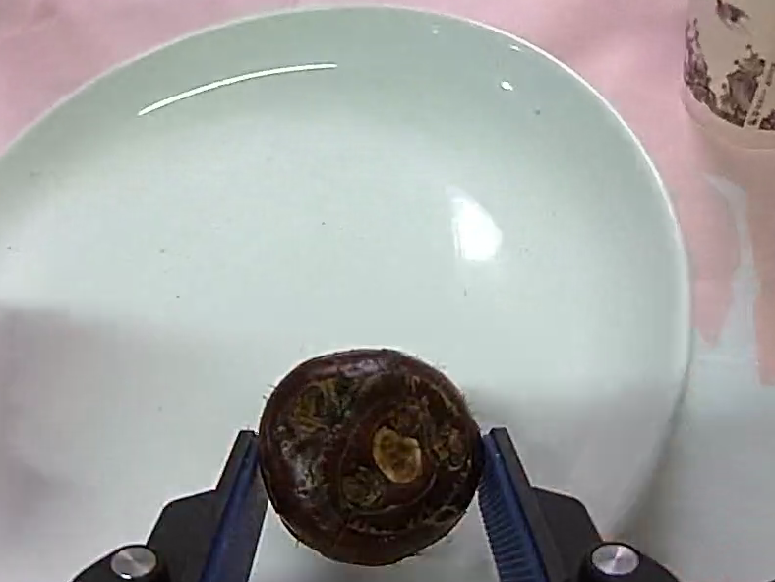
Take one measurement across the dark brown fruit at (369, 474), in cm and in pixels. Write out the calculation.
Real span ≈ 4.1 cm
Edge pixels: (369, 350), (369, 564)
Span in pixels = 564 − 350 = 214 px
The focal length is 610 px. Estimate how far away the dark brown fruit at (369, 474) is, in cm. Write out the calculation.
Depth = focal length × real span / span in pixels = 610 × 4.1 / 214 = 11.7 cm
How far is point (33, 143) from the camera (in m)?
0.219
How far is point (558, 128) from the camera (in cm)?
18.2
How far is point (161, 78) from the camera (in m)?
0.235
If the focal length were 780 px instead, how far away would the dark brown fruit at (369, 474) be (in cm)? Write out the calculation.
Depth = focal length × real span / span in pixels = 780 × 4.1 / 214 = 14.9 cm
